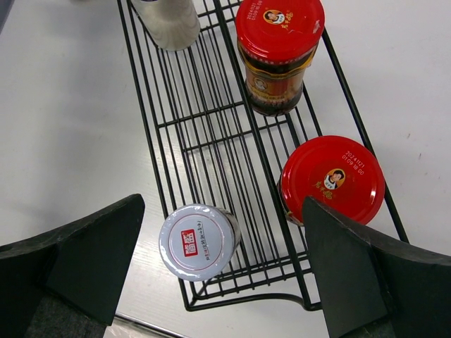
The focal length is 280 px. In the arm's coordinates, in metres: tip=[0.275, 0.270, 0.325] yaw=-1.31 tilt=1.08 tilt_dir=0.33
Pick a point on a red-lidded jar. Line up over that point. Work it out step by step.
Red-lidded jar: at (332, 169)
Going straight down, the gripper lands at: (255, 217)
Error right in the picture ≈ 0.067 m
Error up in the picture ≈ 0.023 m
Picture right, in the arm's axes = (cos(yaw), sin(yaw)) = (cos(-1.31), sin(-1.31)) = (0.258, -0.966)
Picture up, in the arm's axes = (-sin(yaw), cos(yaw)) = (0.966, 0.258)
Move = error right × picture right + error up × picture up = 0.067 × (0.258, -0.966) + 0.023 × (0.966, 0.258) = (0.040, -0.059) m
Goal = tip + move = (0.275, 0.270) + (0.040, -0.059) = (0.315, 0.211) m
Distance to move = √(0.040² + (-0.059)²) = 0.071 m
Lined up before moving (within 0.02 m)? 0.071 ≥ 0.02, so no
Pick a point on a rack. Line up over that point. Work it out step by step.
Rack: at (220, 154)
Going straight down, the gripper lands at: (255, 217)
Error right in the picture ≈ -0.057 m
Error up in the picture ≈ 0.104 m
Picture right, in the arm's axes = (cos(yaw), sin(yaw)) = (cos(-1.31), sin(-1.31)) = (0.258, -0.966)
Picture up, in the arm's axes = (-sin(yaw), cos(yaw)) = (0.966, 0.258)
Move = error right × picture right + error up × picture up = -0.057 × (0.258, -0.966) + 0.104 × (0.966, 0.258) = (0.086, 0.082) m
Goal = tip + move = (0.275, 0.270) + (0.086, 0.082) = (0.361, 0.352) m
Distance to move = √(0.086² + 0.082²) = 0.119 m
Lined up before moving (within 0.02 m)? 0.119 ≥ 0.02, so no
